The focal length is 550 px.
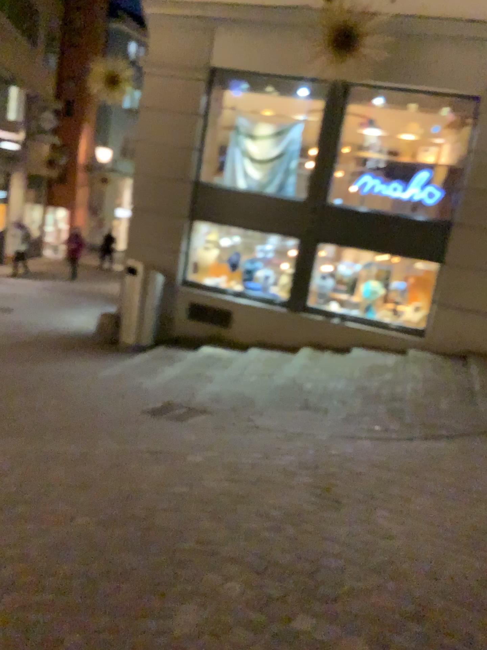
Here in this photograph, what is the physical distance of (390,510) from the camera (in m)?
2.94

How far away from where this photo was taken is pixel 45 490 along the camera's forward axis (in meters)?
2.89

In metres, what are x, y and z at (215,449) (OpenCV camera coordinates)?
(-0.18, 0.89, 3.71)

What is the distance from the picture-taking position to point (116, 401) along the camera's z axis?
4637 millimetres

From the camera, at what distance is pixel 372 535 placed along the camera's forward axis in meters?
2.65

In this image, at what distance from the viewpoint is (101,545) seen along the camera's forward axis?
239 centimetres

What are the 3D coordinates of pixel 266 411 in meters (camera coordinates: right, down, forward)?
(0.20, 0.79, 4.66)

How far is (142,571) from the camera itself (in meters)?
2.24

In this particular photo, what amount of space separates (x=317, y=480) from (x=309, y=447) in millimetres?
578

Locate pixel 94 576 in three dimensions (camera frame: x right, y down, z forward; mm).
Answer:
(-589, 1022, 2176)

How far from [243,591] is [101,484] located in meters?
1.15

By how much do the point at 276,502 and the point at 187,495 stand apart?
0.48m

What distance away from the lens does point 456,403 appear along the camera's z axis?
16.4ft

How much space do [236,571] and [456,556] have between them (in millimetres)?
1043

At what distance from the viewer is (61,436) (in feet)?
12.1

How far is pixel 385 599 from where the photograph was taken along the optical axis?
7.10 ft
